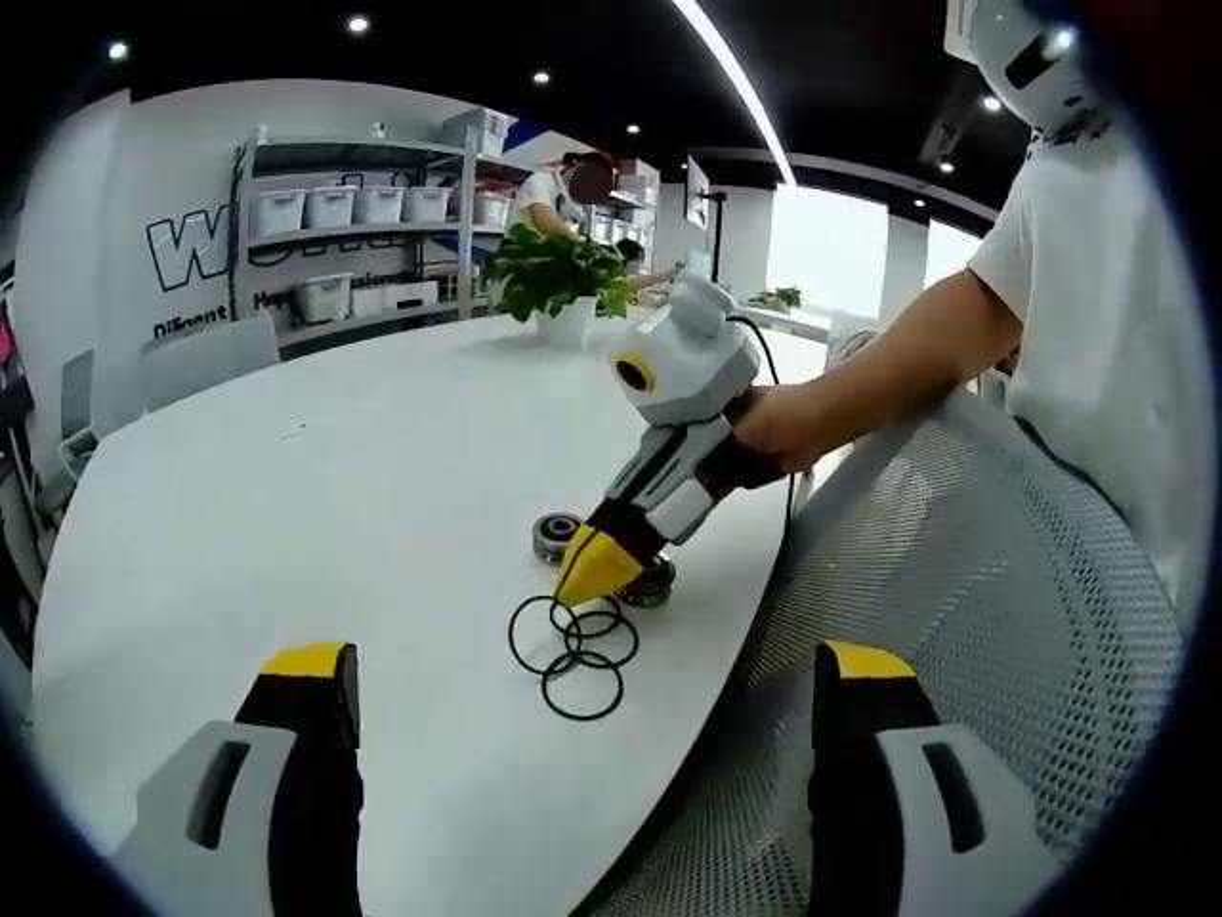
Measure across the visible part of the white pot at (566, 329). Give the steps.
True size: about 13.3 cm
Edge pixels: (542, 337), (594, 317)
Apparent size = sqrt((594 - 542)^2 + (337 - 317)^2) = 56 px
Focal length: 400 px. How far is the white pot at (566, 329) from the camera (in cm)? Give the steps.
Distance from the camera = focal length * true size / apparent size = 400 * 13.3 / 56 = 95.0 cm
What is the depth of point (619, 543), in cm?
20.7
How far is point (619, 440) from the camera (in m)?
0.485
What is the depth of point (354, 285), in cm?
222.6
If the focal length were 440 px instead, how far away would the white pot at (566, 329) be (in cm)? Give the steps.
Distance from the camera = focal length * true size / apparent size = 440 * 13.3 / 56 = 104.5 cm
